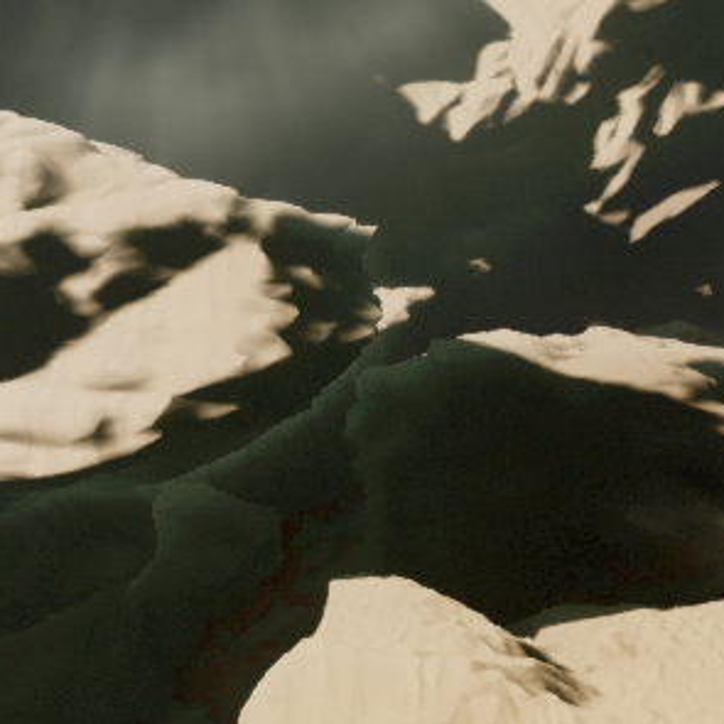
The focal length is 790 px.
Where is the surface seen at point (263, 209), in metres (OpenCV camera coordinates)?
(-3.26, -5.00, 26.69)

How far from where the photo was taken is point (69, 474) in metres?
22.0

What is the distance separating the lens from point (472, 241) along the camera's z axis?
60572 mm

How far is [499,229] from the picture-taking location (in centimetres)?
6109

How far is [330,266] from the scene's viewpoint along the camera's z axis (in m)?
27.6

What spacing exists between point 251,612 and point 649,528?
20.2 meters

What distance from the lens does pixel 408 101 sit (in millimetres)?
66990

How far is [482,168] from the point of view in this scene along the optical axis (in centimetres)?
6619

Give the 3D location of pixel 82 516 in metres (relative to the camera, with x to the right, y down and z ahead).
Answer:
(-10.14, 5.69, 28.29)

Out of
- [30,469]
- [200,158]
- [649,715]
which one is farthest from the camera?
[200,158]

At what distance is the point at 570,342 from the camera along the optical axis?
37712mm

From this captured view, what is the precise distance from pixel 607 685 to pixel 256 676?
22332mm

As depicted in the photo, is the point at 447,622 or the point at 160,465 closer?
the point at 447,622

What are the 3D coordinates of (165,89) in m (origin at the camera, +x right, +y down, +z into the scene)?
(-17.64, -24.29, 72.75)

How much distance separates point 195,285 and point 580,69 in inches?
1831

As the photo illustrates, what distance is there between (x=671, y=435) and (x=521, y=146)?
43.6m

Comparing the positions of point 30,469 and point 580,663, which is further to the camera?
point 30,469

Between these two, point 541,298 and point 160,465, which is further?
point 541,298

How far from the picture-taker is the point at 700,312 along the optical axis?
200ft

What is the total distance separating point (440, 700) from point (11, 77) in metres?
75.0

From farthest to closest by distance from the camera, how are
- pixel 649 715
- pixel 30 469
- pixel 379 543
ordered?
pixel 379 543 > pixel 30 469 > pixel 649 715

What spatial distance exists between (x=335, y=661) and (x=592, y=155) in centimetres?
5544

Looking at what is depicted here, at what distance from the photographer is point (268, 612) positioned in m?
39.1
